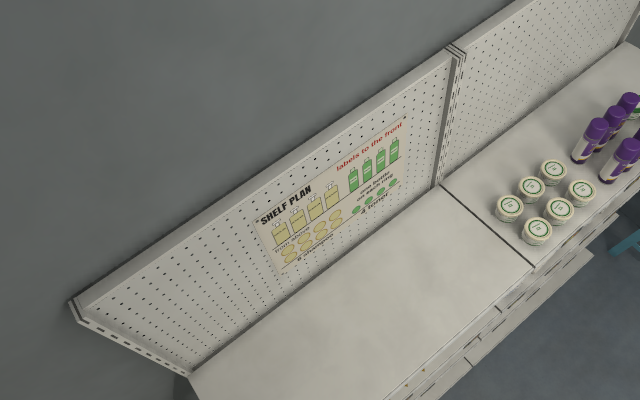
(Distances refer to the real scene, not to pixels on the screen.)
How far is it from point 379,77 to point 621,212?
7.872 feet

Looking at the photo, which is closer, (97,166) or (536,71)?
(97,166)

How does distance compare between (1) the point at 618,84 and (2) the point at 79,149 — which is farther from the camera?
(1) the point at 618,84

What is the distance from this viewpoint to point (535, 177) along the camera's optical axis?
1.319 meters

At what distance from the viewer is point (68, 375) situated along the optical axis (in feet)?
3.149

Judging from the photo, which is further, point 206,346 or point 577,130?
point 577,130

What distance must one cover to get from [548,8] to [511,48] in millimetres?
123

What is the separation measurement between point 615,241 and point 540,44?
1850mm

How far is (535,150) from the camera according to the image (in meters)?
1.427

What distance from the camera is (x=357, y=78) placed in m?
0.898

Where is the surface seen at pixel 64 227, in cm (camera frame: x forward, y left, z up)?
(69.2, 38.4, -4.1)

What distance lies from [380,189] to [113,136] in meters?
0.721

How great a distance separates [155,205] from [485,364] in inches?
82.14

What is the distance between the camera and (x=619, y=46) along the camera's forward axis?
160.6 cm

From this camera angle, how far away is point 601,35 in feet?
4.856

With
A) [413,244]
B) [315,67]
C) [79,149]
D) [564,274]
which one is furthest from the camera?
[564,274]

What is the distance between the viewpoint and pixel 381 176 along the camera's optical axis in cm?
115.4

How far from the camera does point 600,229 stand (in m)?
2.090

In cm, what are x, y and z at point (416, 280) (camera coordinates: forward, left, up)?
(125.7, -26.4, -22.0)

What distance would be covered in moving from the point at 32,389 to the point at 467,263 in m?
1.058

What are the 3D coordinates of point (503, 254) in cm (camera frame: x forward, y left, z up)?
(126.7, -50.5, -15.0)

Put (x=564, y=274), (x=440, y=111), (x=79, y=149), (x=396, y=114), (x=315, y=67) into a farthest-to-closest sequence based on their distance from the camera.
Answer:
(x=564, y=274)
(x=440, y=111)
(x=396, y=114)
(x=315, y=67)
(x=79, y=149)

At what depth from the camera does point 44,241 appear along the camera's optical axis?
686 mm
